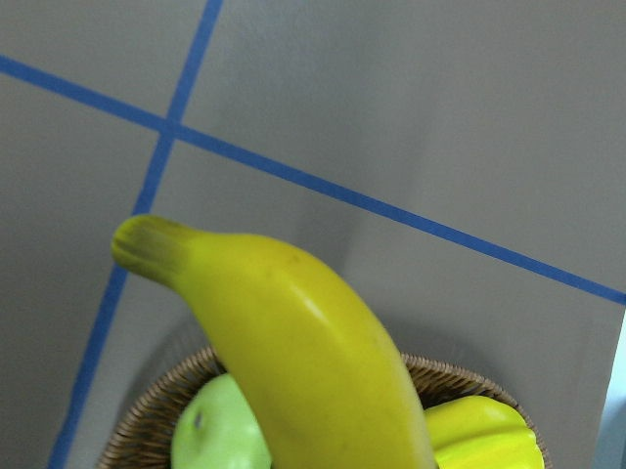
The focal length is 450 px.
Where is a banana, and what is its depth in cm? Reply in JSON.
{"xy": [318, 368], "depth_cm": 9.9}
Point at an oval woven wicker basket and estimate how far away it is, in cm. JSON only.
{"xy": [138, 445], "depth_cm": 26.5}
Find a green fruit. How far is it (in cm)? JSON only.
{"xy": [218, 435], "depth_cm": 24.9}
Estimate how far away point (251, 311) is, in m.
0.104
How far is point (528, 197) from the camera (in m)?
0.371
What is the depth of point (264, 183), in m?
0.318
